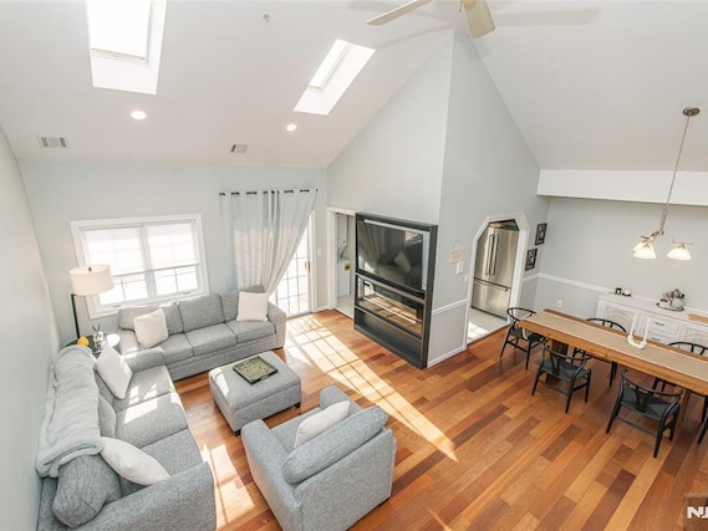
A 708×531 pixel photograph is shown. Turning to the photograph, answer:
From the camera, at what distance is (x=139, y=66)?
343 centimetres

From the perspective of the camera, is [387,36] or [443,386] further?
[443,386]

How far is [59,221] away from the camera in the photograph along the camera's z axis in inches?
173

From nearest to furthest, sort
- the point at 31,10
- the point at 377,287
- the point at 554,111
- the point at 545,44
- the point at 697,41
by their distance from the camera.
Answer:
the point at 31,10 → the point at 697,41 → the point at 545,44 → the point at 554,111 → the point at 377,287

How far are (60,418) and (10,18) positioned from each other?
2.93m

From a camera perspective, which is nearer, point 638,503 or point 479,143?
point 638,503

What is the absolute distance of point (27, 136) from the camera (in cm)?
367

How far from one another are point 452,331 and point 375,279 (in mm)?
1448

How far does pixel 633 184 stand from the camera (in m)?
4.91

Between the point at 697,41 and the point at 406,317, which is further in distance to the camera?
the point at 406,317

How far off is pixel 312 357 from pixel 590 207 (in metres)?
5.33

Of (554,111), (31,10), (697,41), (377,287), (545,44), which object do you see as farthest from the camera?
(377,287)

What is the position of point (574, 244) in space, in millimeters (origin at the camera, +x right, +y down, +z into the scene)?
(4001, -384, 6155)

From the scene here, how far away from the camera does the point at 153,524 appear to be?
2.33m

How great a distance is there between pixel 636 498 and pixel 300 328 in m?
4.85

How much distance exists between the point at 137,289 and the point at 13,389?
123 inches

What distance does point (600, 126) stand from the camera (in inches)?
173

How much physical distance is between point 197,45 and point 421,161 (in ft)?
9.00

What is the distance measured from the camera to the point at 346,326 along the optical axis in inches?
251

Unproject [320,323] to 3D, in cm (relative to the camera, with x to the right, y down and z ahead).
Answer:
(-61, 109, 647)

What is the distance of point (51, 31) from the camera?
2690 millimetres

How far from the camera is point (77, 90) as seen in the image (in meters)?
3.27

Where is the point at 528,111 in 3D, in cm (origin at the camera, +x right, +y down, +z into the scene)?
(244, -215, 476)
